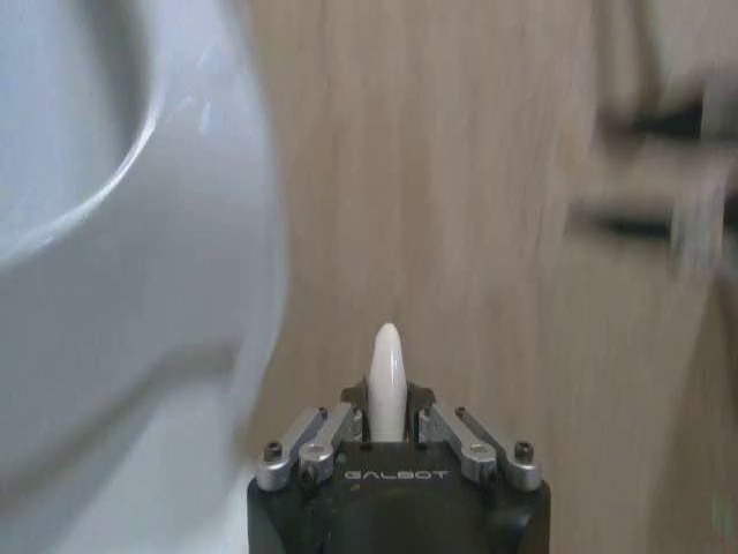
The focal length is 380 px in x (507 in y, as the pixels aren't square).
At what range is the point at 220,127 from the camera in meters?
0.219

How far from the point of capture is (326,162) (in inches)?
22.84

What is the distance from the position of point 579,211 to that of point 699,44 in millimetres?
167

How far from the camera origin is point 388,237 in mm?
529

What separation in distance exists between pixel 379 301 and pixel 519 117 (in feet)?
0.834

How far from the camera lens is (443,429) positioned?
0.485ft

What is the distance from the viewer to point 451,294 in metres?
0.484

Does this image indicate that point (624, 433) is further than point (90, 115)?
Yes

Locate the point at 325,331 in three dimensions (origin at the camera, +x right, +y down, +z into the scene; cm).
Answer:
(-6.7, 5.6, 56.8)

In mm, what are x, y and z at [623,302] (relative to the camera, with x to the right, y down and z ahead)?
(276, 17, 400)

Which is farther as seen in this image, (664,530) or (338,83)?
(338,83)

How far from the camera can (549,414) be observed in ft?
1.397

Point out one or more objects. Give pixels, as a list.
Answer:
- toilet brush (386, 366)

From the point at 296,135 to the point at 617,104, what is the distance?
44.3 cm

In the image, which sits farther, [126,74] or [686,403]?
[686,403]

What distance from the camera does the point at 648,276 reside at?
0.391 m

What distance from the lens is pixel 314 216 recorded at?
58.7cm

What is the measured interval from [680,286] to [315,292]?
0.454 m
